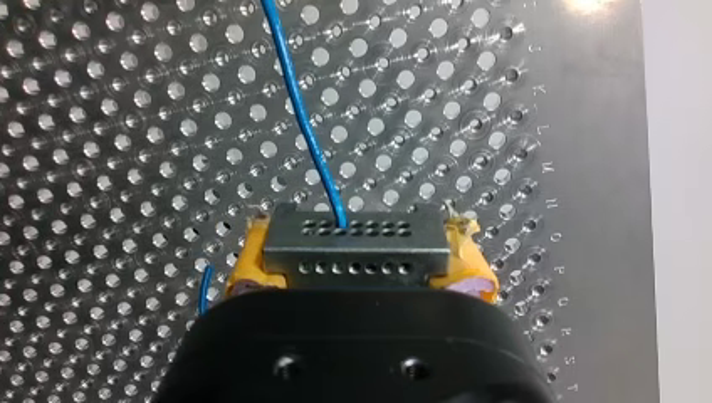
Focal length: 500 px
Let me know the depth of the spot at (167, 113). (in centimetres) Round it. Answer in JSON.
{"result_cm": 28}
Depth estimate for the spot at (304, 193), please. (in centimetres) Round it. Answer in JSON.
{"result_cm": 28}
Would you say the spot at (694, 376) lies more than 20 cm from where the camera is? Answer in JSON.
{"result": true}
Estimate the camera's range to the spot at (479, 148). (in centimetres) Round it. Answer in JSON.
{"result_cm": 26}
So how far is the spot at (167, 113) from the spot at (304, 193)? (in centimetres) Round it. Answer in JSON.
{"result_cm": 9}
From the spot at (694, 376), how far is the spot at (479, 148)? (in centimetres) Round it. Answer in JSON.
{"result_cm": 20}
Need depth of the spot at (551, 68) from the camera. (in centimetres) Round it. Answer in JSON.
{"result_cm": 25}
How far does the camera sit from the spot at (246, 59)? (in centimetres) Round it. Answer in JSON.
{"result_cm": 26}
